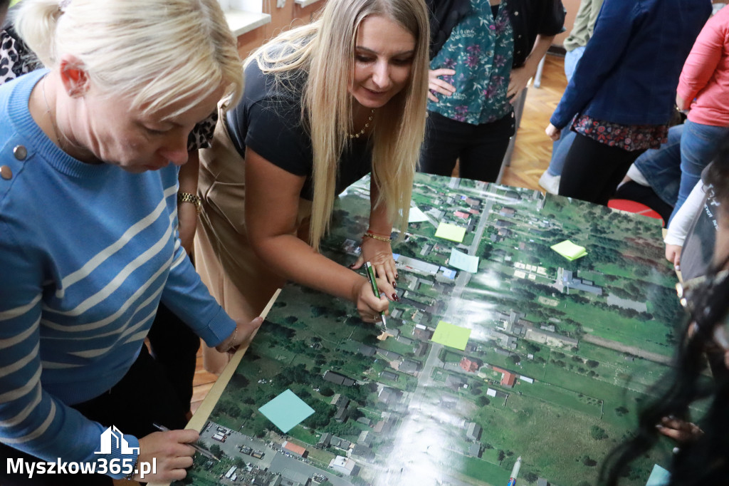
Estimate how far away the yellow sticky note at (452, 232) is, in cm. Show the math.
Edges: (436, 228), (464, 236)
True size ≈ 8.4 cm
Size in the image = √((464 − 436)² + (236 − 228)²) = 29 px
Focal length ≈ 530 px
Depth = focal length × true size / size in the image = 530 × 8.4 / 29 = 153.5 cm
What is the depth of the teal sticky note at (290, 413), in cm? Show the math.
Edges: (258, 409), (314, 411)
True size ≈ 10.8 cm
Size in the image = √((314 − 258)² + (411 − 409)²) = 56 px
Depth = focal length × true size / size in the image = 530 × 10.8 / 56 = 102.2 cm
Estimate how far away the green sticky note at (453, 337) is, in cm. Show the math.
Edges: (434, 330), (468, 340)
True size ≈ 8.1 cm
Size in the image = √((468 − 434)² + (340 − 330)²) = 35 px
Depth = focal length × true size / size in the image = 530 × 8.1 / 35 = 122.7 cm
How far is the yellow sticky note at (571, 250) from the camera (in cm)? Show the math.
Edges: (550, 247), (587, 253)
True size ≈ 10.9 cm
Size in the image = √((587 − 550)² + (253 − 247)²) = 37 px
Depth = focal length × true size / size in the image = 530 × 10.9 / 37 = 156.1 cm
